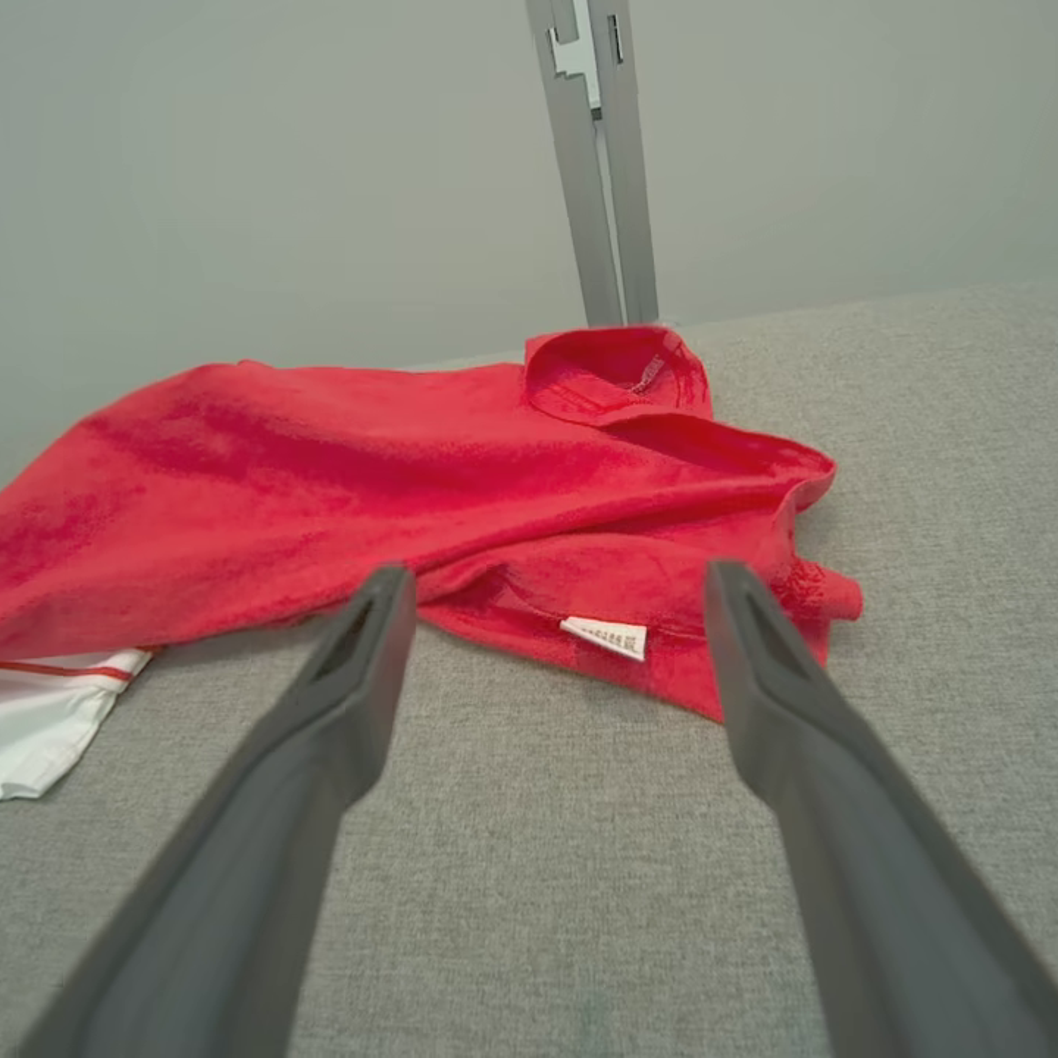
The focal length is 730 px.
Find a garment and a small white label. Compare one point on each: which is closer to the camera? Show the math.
Garment: at (542, 479), depth ≈ 29.6 cm
Small white label: at (622, 637), depth ≈ 22.9 cm
Comparison: 22.9 < 29.6
Closer to the camera: small white label
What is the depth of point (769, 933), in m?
0.179
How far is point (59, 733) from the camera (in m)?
0.268
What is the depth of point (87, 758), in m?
0.263
